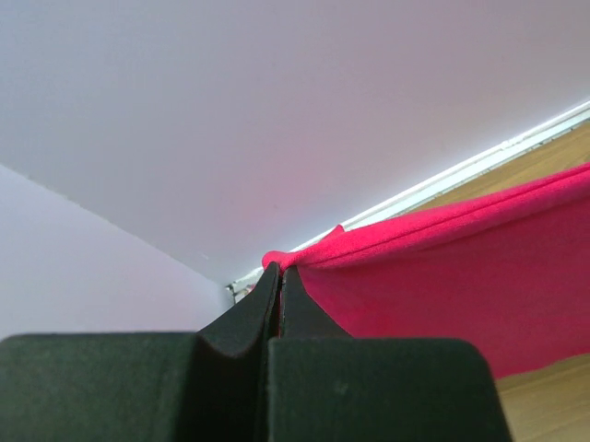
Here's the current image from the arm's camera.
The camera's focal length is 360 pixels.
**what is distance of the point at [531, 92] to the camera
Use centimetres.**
I'd say 58.5 cm.

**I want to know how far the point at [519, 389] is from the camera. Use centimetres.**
46.8 cm or so.

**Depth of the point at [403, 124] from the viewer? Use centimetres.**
The camera is 57.1 cm from the point at [403, 124].

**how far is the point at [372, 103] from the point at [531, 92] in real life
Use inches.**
Best guess: 11.1 in.

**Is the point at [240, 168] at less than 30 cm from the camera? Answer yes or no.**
no

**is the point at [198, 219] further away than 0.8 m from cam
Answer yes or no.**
no

